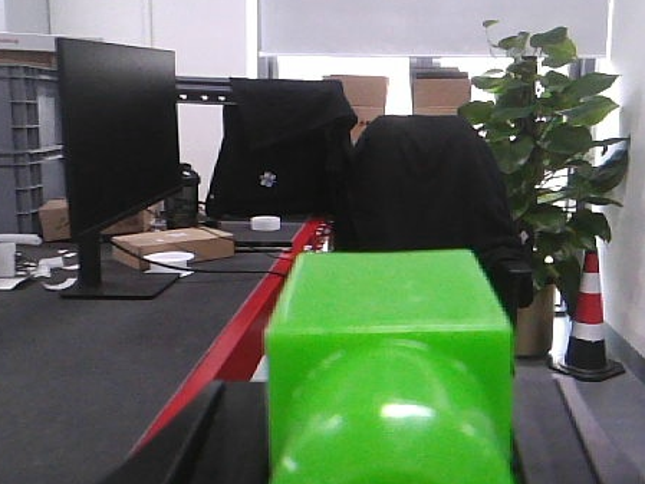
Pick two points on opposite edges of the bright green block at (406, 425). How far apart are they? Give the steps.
Real size ≈ 2.9 cm
Endpoints: (270, 425), (509, 425)
Size in pixels = 509 - 270 = 239 px
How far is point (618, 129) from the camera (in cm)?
302.2
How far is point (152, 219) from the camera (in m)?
1.794
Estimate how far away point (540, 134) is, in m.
2.861
